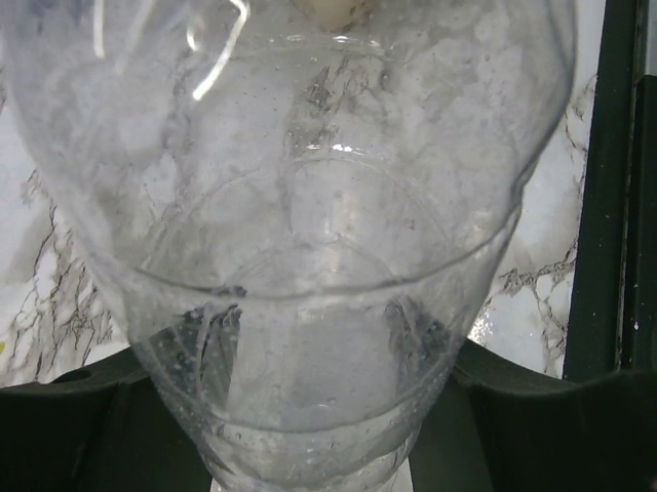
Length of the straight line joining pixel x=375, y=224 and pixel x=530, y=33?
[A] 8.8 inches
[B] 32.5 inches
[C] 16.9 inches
A
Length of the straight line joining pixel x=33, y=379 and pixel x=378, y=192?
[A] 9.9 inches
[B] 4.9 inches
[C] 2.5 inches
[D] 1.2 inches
A
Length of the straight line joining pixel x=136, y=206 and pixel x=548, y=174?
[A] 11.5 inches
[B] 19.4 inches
A
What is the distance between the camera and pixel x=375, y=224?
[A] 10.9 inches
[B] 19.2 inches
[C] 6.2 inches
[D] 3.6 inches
A
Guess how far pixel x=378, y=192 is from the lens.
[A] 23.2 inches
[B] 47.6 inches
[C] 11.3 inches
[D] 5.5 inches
C
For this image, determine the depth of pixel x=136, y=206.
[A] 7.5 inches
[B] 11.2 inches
B
